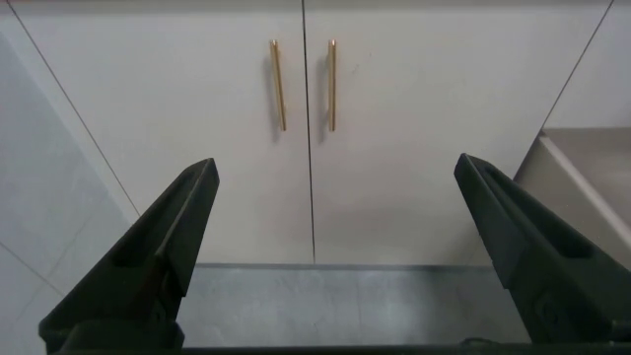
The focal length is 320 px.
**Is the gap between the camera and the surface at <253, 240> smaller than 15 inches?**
no

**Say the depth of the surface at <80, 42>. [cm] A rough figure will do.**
I'd estimate 46 centimetres.

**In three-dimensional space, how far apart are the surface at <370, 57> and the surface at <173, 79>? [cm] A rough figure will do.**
Looks like 31 centimetres.

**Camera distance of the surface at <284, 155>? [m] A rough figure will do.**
Close to 0.61 metres.

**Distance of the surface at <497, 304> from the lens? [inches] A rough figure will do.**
I'd say 36 inches.

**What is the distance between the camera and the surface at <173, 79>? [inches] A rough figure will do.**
About 20 inches.

